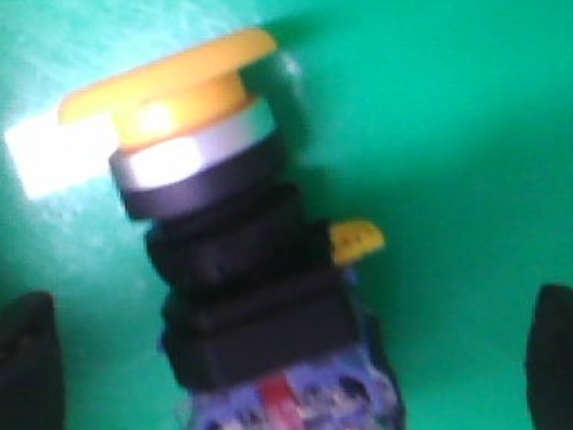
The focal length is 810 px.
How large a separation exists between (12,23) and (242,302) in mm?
72

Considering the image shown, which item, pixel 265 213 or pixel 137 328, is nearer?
pixel 265 213

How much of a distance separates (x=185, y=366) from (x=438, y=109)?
70mm

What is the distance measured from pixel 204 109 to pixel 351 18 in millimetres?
47

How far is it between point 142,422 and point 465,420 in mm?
67

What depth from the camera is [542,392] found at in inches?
4.45

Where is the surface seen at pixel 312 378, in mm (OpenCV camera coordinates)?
(4, 27, 138)

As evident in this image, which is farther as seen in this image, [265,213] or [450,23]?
[450,23]

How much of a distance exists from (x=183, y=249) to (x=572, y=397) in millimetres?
61

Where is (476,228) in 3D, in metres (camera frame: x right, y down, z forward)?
(0.039, 0.003, 0.166)

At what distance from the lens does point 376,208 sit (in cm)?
16.5

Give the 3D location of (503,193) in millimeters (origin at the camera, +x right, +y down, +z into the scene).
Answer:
(44, -4, 165)

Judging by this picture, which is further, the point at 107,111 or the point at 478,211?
the point at 478,211

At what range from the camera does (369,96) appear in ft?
0.526

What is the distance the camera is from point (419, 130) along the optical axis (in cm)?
16.2

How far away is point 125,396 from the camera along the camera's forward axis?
17.0 cm

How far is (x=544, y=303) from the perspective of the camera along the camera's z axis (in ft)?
0.362

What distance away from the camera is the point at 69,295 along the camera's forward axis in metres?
0.165

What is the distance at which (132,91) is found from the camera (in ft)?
0.395

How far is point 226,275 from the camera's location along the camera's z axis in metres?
0.132

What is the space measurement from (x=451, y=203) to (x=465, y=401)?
0.138ft
